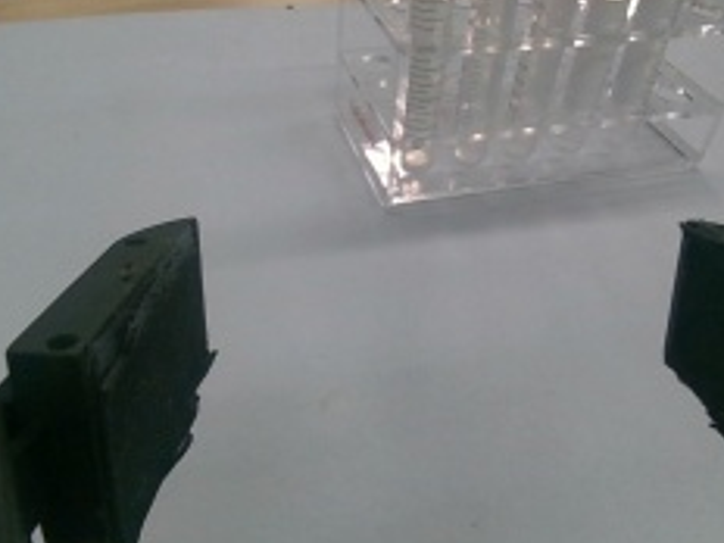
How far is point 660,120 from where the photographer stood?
287 millimetres

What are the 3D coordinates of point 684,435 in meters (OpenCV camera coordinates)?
(0.097, 0.049, 0.204)

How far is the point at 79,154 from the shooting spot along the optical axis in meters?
0.295

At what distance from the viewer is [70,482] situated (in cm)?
6.9

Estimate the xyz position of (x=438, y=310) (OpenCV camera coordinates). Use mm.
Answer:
(27, 13, 237)

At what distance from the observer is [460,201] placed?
284mm

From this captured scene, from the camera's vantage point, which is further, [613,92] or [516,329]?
[613,92]

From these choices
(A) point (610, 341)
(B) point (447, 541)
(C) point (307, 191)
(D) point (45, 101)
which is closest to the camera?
(B) point (447, 541)

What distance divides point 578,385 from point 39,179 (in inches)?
8.91

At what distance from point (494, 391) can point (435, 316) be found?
3.5 centimetres

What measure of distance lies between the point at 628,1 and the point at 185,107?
0.203 meters

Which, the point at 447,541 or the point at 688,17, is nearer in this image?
the point at 447,541

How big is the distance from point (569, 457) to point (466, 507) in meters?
0.036

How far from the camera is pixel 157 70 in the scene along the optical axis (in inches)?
13.97

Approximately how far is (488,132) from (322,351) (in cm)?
11.4

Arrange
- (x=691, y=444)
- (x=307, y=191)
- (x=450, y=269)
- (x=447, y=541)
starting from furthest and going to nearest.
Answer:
(x=307, y=191) > (x=450, y=269) > (x=691, y=444) > (x=447, y=541)

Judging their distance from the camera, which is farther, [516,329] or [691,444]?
[516,329]

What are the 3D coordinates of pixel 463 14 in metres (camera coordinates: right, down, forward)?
(0.036, -0.092, 0.239)

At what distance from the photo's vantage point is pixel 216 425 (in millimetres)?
199

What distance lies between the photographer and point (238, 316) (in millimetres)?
230

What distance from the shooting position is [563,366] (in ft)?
0.727

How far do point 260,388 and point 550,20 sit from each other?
0.547 feet

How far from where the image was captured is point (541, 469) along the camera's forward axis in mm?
193
